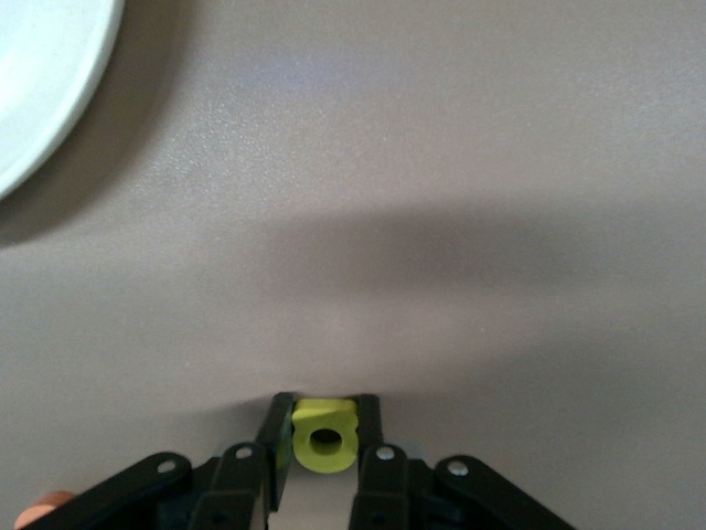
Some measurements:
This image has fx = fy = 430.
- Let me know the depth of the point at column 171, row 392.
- ~15.6 cm
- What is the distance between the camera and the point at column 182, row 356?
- ~15.4 cm
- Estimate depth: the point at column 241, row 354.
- ~15.4 cm
